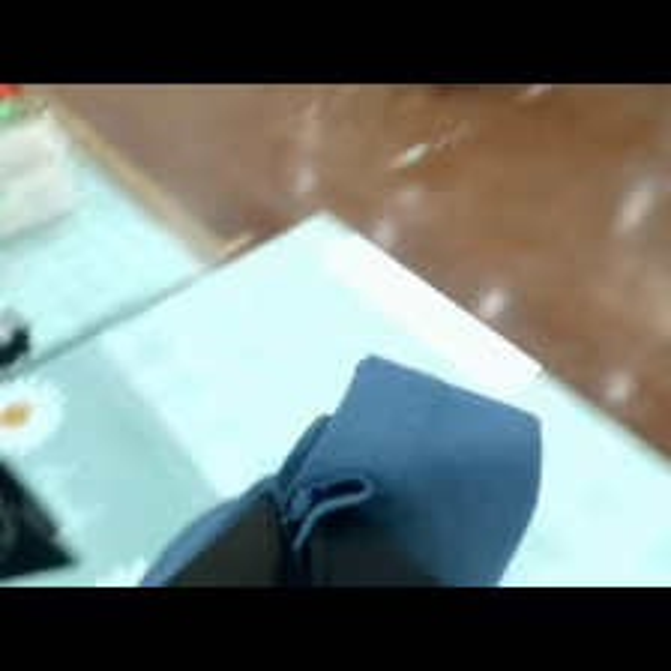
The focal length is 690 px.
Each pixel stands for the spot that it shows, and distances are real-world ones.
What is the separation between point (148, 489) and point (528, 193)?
61.3 cm

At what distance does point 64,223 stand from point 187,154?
0.714 ft

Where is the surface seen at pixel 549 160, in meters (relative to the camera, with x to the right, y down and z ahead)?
(0.352, -0.290, 0.939)

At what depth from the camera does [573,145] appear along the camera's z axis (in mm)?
952

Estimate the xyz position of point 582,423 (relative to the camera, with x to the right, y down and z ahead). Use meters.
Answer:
(0.287, 0.050, 0.677)

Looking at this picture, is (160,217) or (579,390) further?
(160,217)

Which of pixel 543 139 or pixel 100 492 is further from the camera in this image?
pixel 543 139

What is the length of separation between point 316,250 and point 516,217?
0.848 ft

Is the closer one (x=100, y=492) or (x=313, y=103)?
(x=100, y=492)

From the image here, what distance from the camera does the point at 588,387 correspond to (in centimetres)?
70.3

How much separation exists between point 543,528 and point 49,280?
2.214ft

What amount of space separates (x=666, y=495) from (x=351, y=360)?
1.085ft

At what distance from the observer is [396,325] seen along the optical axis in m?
0.793

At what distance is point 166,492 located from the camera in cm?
69.5

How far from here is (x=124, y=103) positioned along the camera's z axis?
3.872ft

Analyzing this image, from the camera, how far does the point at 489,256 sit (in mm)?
838

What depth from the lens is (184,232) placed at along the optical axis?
37.05 inches

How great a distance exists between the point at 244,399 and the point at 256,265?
0.699 ft

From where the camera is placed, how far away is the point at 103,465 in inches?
28.55

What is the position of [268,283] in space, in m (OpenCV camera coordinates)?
(-0.029, -0.113, 0.861)

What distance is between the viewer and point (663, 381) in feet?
2.286
